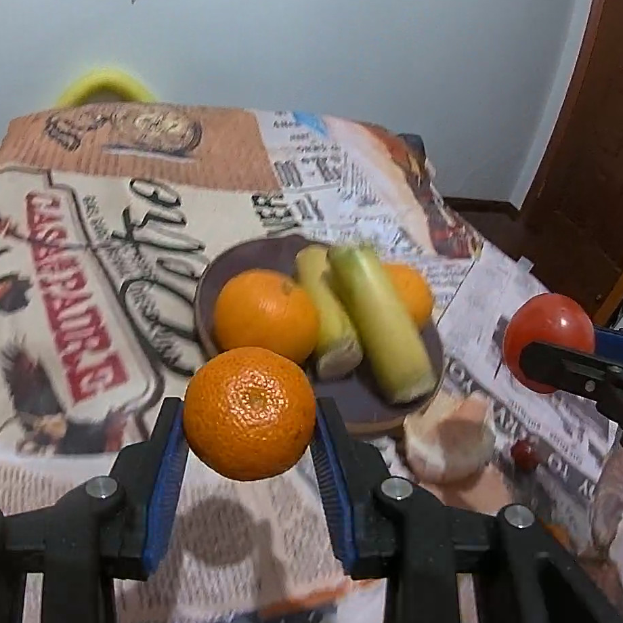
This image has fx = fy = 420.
Prompt: gripper aperture needed for the small dimpled orange mandarin located at (248, 403)?
Response: 3.4 centimeters

Prompt: Tell me: the tomato located at (549, 317) or the small dimpled orange mandarin located at (248, 403), which is nearer the camera?
Response: The small dimpled orange mandarin

